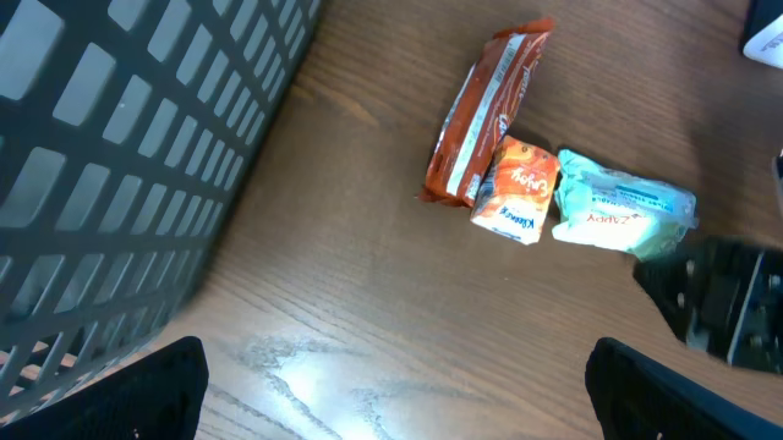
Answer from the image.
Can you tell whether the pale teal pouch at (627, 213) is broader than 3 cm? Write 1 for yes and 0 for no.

1

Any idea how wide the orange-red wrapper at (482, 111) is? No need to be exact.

5 cm

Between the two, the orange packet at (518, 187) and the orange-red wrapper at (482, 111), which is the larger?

the orange-red wrapper

